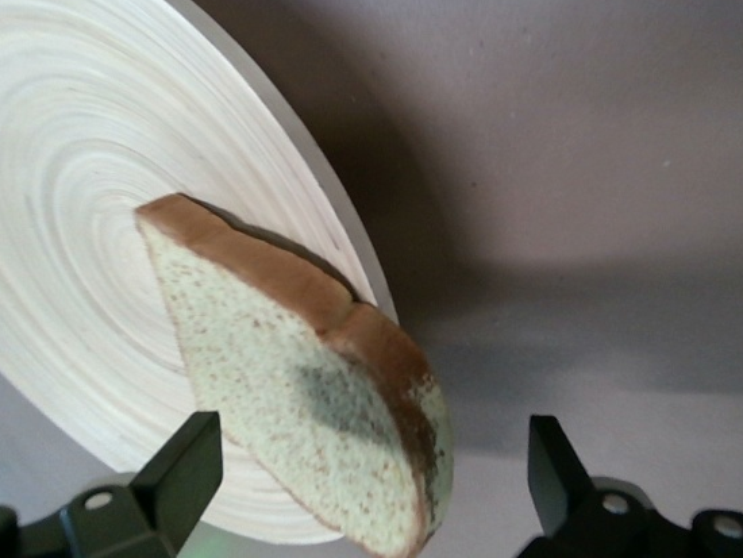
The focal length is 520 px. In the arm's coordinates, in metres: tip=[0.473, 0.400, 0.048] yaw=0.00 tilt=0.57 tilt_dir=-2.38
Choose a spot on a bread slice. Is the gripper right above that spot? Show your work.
Bread slice: at (319, 385)
Going straight down, the gripper lands at: (379, 426)
Gap right in the picture ≈ -0.017 m
Gap up in the picture ≈ 0.015 m
Picture right, in the arm's axes = (cos(yaw), sin(yaw)) = (cos(0.00), sin(0.00)) = (1.000, 0.000)
Picture up, in the arm's axes = (-sin(yaw), cos(yaw)) = (0.000, 1.000)
Move = gap right · picture right + gap up · picture up = -0.017 · (1.000, 0.000) + 0.015 · (0.000, 1.000) = (-0.017, 0.015) m
Goal = tip + move = (0.473, 0.400) + (-0.017, 0.015) = (0.456, 0.415) m
Distance to move = √((-0.017)² + 0.015²) = 0.023 m
Lined up (within 0.02 m)? 0.023 ≥ 0.02, so no
